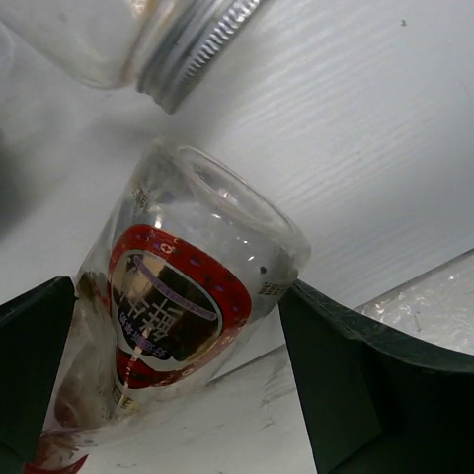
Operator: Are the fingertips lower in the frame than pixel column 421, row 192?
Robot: Yes
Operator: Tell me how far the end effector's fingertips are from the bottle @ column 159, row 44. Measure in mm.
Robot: Around 88 mm
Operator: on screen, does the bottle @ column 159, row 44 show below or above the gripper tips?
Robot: Above
